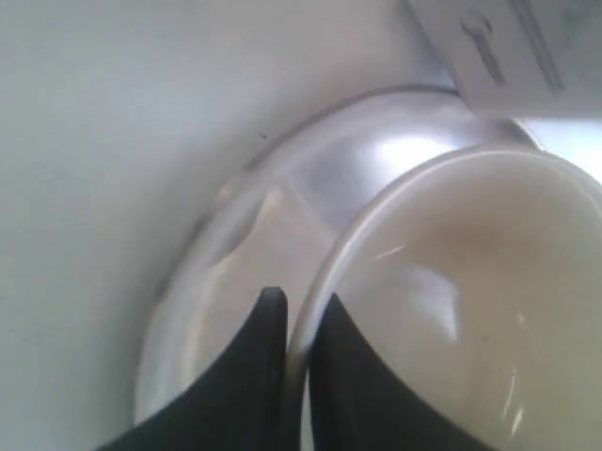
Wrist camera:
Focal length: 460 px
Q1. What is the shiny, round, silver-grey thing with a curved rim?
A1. It looks like a shallow metal dish or plate.

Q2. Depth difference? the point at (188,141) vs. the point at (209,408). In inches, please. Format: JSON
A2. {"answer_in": 4.5}

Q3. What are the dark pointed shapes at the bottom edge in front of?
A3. A smooth, pale cream rounded object

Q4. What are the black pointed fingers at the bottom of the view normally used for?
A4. Gripping and picking things up

